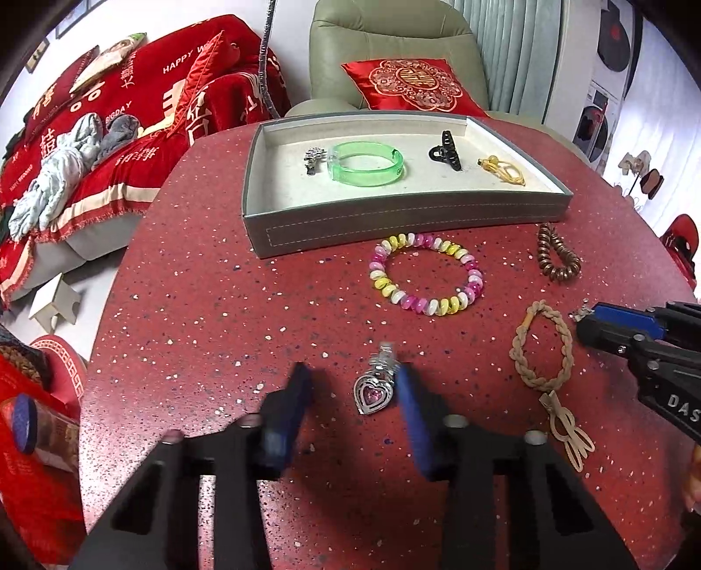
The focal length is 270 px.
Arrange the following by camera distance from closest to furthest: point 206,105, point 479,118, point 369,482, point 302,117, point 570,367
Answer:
1. point 369,482
2. point 570,367
3. point 302,117
4. point 479,118
5. point 206,105

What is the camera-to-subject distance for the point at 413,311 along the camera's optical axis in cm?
15.1

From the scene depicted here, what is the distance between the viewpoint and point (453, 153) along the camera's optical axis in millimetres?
240

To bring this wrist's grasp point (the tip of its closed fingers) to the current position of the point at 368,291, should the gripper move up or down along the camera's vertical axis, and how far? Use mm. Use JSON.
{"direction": "up", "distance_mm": 40}

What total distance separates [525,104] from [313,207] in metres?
1.243

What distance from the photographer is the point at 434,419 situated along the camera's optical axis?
0.078 meters

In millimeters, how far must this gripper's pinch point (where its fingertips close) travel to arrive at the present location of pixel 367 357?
10

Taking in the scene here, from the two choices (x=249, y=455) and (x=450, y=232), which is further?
(x=450, y=232)

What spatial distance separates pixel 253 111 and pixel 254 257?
0.638m

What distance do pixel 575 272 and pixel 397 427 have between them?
0.169 metres

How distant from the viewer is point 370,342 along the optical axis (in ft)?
0.462

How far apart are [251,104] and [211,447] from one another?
774 millimetres

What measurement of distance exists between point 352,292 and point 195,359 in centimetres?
10.2

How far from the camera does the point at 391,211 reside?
167mm

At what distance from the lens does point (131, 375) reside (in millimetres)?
125

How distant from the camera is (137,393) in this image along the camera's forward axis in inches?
4.68

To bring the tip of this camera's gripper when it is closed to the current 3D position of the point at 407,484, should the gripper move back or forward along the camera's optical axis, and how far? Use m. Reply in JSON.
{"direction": "back", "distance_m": 0.032}

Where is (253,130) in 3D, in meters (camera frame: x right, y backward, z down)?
(-0.160, -0.347, -0.269)

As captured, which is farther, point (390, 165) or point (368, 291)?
point (390, 165)

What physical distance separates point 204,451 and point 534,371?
6.30 inches

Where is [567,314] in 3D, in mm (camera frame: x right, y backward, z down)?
(152, -148, 10)

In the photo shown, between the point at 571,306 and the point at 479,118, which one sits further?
the point at 479,118

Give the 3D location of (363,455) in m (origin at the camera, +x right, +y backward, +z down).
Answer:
(0.004, -0.107, 0.069)

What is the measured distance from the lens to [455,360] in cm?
13.3

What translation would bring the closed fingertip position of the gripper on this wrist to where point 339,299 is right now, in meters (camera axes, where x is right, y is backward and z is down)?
(-0.008, -0.026, -0.035)

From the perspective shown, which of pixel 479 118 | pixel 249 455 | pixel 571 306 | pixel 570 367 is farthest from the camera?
pixel 479 118

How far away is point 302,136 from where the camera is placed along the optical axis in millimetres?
287
